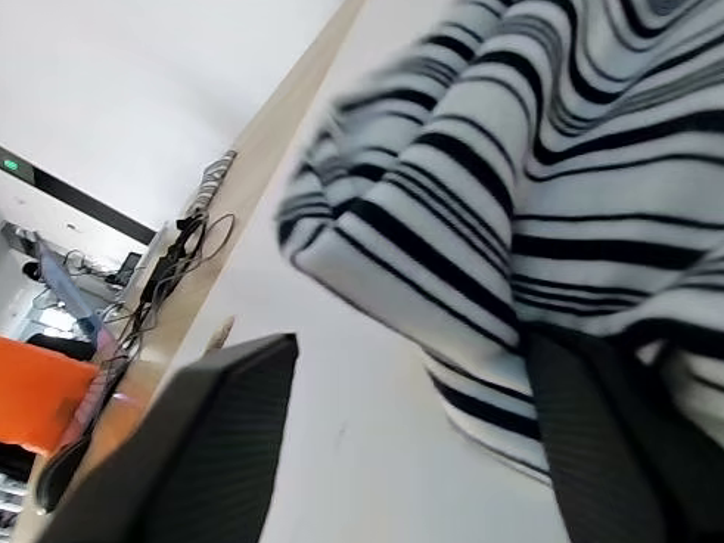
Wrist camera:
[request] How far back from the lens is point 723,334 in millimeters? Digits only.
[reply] 67
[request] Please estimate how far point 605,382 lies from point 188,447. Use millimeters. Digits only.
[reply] 62
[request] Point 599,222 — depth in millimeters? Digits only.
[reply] 112
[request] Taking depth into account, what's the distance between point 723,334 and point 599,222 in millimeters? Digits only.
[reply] 50
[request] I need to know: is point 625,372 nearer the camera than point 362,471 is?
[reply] yep
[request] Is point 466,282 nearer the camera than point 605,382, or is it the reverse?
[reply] point 605,382
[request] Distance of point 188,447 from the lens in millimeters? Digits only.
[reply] 59
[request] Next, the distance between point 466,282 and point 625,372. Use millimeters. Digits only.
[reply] 38
